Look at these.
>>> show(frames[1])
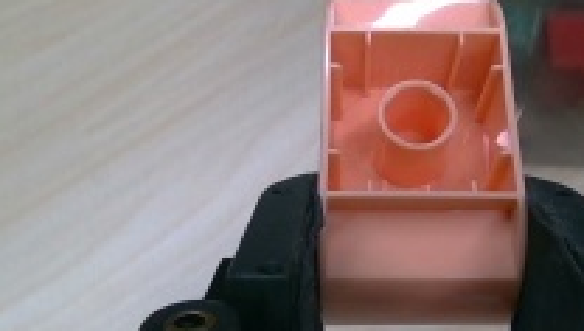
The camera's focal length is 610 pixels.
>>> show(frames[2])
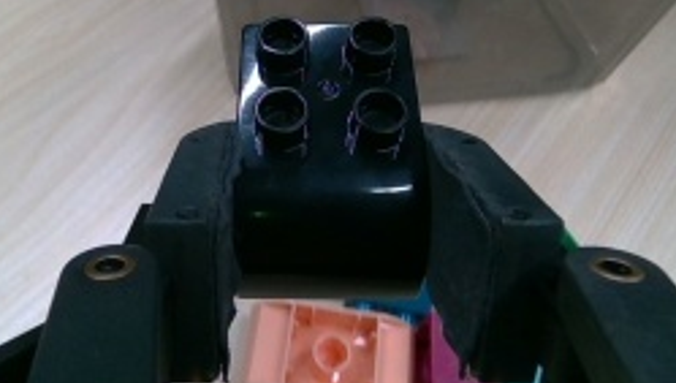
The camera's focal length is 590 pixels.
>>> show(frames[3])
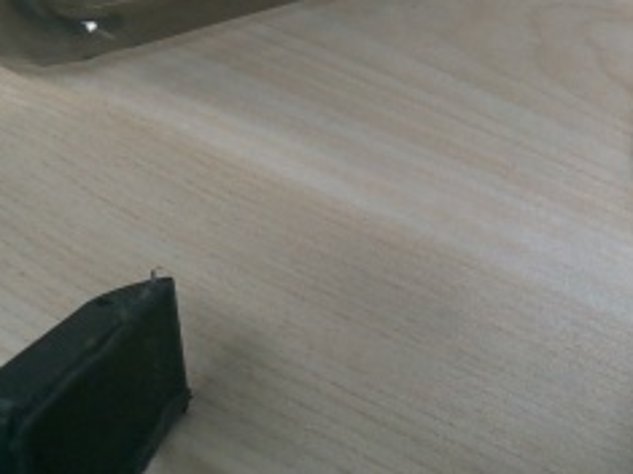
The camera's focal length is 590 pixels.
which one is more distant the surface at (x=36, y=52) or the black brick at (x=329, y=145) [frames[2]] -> the surface at (x=36, y=52)
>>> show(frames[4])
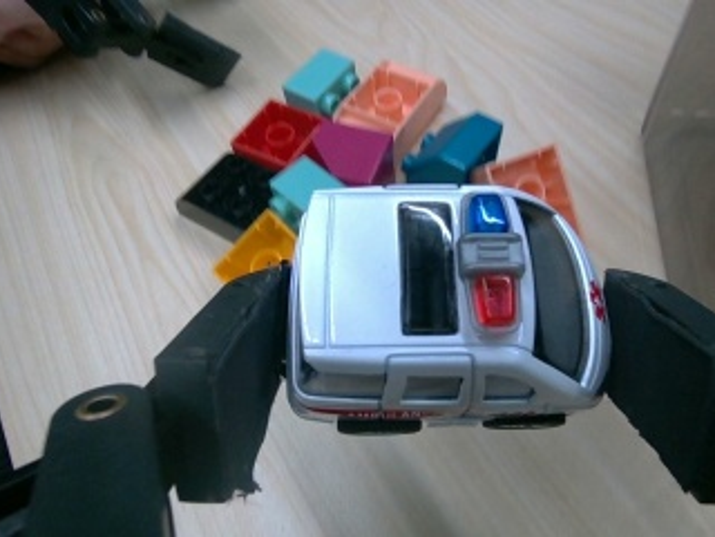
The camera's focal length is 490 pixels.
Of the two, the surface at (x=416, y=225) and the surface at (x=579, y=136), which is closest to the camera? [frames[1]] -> the surface at (x=416, y=225)
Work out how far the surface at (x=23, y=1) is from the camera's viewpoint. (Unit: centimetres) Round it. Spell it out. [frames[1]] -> thirty-five centimetres
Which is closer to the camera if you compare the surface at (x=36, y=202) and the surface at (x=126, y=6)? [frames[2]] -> the surface at (x=36, y=202)
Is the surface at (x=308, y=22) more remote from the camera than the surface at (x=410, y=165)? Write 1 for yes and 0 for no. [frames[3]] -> 1
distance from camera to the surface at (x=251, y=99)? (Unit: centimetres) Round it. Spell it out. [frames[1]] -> thirty centimetres
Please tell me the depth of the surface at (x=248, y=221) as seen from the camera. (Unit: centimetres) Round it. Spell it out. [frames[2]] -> nine centimetres
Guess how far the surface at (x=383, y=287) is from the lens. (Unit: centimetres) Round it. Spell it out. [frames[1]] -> nine centimetres
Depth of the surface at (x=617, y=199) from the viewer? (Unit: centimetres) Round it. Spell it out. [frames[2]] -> twenty-eight centimetres
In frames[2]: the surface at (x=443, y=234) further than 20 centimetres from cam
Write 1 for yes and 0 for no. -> 0
